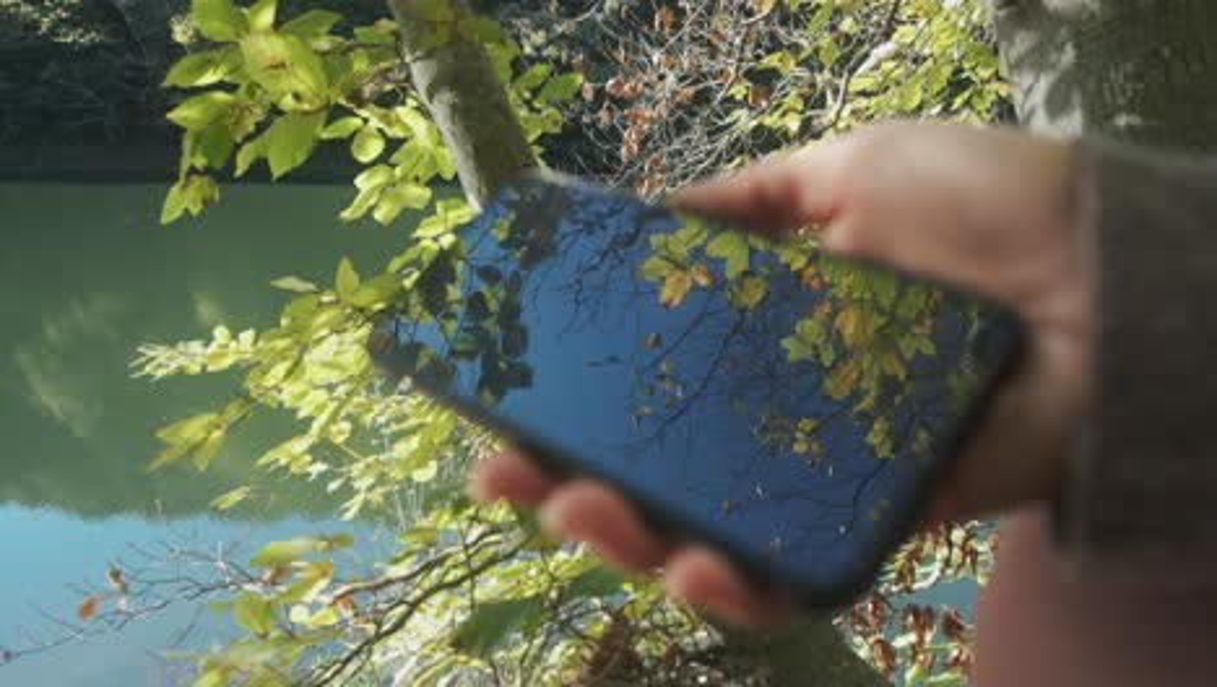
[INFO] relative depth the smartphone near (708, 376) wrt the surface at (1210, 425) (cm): 16.7
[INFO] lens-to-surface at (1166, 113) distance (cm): 58.1
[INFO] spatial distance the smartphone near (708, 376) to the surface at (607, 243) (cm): 4.4
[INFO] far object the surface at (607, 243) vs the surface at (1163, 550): surface at (607, 243)
